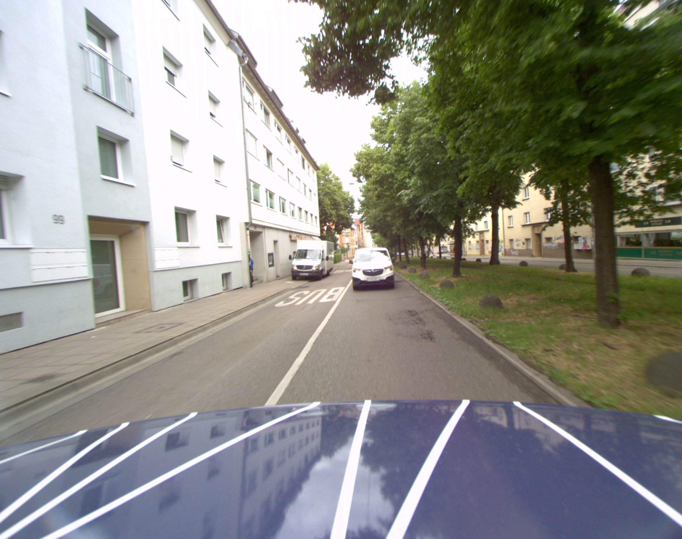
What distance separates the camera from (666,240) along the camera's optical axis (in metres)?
20.5

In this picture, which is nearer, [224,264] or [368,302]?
[368,302]

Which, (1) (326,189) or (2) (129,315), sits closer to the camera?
(2) (129,315)

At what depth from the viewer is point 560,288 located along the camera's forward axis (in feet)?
26.8

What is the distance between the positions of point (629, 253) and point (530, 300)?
19.8 metres

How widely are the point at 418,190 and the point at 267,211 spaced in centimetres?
1114

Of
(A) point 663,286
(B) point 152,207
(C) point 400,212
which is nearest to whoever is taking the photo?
(A) point 663,286

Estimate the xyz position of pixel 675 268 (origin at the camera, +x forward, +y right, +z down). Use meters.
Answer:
(13.70, 17.73, -0.06)

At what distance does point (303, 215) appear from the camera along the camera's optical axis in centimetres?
2891

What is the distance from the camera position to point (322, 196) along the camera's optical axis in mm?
38263

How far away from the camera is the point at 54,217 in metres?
6.87

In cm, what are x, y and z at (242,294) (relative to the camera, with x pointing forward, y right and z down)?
(1370, -435, 112)

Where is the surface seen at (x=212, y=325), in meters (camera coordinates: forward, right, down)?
(7.94, -3.25, 1.43)

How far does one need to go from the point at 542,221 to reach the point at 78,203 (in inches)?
1386

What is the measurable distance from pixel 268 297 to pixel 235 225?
4891mm

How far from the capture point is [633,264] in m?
16.4

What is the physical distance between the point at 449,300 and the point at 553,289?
10.6ft

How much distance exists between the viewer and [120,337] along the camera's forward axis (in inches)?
291

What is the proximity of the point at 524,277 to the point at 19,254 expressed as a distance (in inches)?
598

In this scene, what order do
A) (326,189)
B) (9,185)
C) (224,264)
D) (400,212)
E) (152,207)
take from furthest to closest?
(326,189) → (400,212) → (224,264) → (152,207) → (9,185)

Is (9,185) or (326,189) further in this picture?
(326,189)

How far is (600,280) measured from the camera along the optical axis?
3926mm

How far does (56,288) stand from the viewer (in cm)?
690
